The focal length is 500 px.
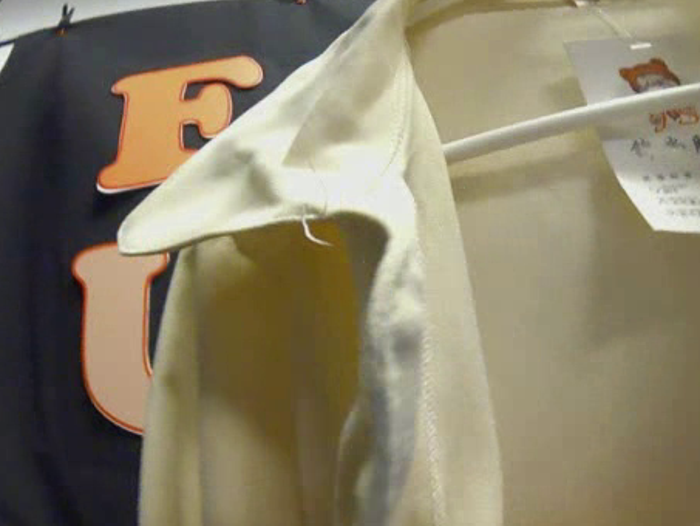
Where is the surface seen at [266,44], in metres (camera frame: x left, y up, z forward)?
(0.188, 0.549, 0.981)

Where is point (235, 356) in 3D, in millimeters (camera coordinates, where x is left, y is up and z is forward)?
(38, -34, 158)

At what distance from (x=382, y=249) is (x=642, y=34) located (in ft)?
0.465

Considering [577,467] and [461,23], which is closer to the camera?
[577,467]

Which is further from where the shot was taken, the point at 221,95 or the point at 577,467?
the point at 221,95

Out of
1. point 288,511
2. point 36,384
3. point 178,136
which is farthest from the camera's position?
point 178,136

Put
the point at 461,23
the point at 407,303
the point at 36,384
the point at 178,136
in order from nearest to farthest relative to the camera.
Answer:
the point at 407,303, the point at 461,23, the point at 36,384, the point at 178,136

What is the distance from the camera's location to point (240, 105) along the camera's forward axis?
0.873 m

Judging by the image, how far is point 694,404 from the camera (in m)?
0.102

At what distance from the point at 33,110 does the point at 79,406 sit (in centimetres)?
71.4

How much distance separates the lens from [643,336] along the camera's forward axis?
11.7 centimetres

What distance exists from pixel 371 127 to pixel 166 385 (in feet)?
0.392

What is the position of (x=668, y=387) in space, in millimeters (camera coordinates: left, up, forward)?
(-85, -35, 108)

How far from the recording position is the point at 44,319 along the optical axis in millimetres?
660

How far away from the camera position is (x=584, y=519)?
0.108 m

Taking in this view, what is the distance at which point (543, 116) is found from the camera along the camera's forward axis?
151 mm

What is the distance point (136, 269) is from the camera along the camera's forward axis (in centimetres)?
68.7

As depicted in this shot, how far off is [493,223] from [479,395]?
0.218 ft

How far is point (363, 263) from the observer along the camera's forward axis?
10.9 centimetres

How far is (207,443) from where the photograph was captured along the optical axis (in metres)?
0.150

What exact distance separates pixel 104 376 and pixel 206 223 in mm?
604

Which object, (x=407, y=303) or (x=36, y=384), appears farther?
(x=36, y=384)
